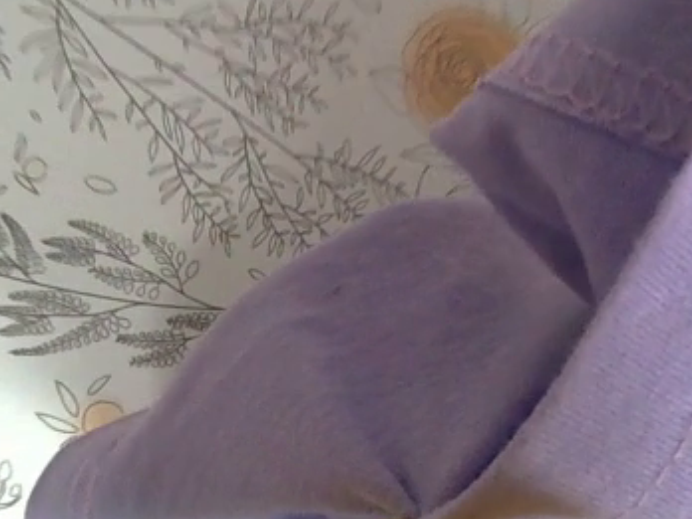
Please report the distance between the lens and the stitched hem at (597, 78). 84 mm
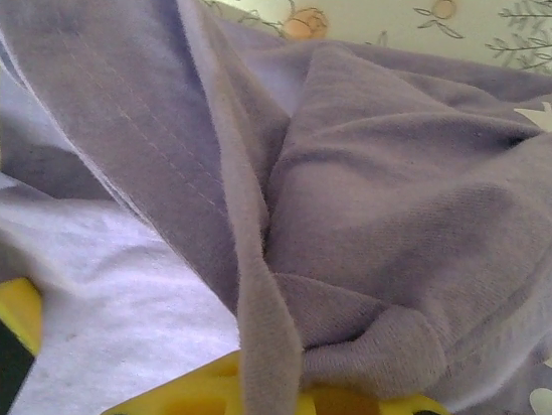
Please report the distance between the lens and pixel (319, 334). 85 mm
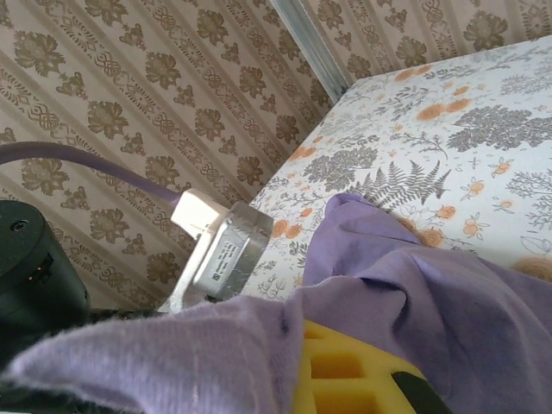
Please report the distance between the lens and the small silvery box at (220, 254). 158 mm
